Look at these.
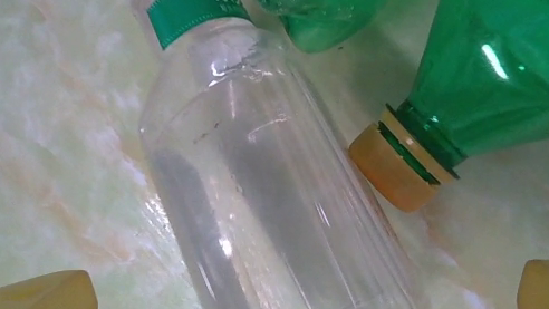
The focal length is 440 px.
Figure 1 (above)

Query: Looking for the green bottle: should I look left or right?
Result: right
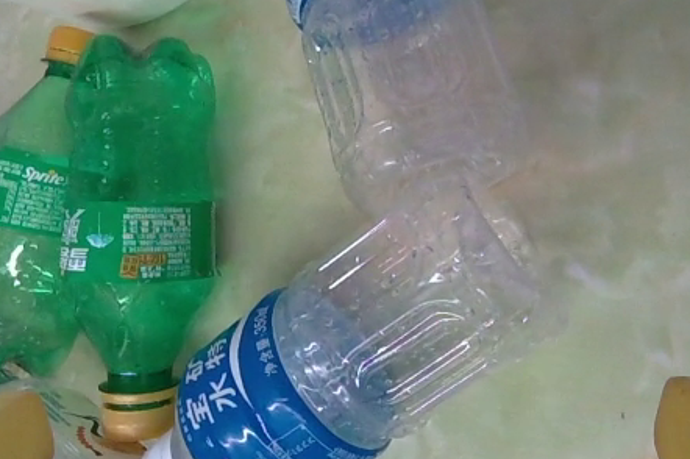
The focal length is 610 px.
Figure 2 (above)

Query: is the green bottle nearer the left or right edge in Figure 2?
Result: left
